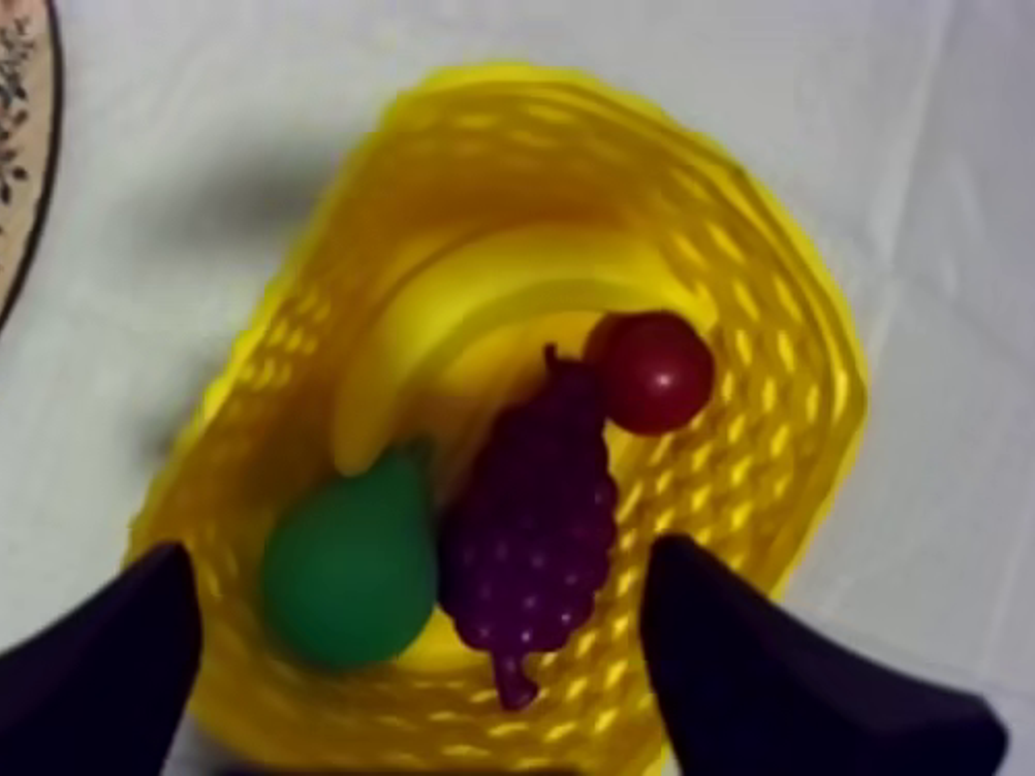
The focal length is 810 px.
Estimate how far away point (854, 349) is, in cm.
22.6
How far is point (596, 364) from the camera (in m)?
0.299
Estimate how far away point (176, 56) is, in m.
0.279
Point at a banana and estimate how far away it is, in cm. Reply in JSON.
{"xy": [459, 310], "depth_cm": 27.9}
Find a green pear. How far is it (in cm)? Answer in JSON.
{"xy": [343, 580], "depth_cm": 24.4}
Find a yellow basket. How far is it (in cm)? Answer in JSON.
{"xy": [777, 310], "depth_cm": 25.5}
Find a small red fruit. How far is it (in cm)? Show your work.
Position in the image: (649, 372)
Endpoints: (635, 315), (676, 429)
Span in the image = √((676 − 635)² + (429 − 315)²) = 121 px
True span ≈ 4.5 cm
Distance from the camera = focal length × true span ÷ span in the image = 810 × 4.5 ÷ 121 = 30.1 cm
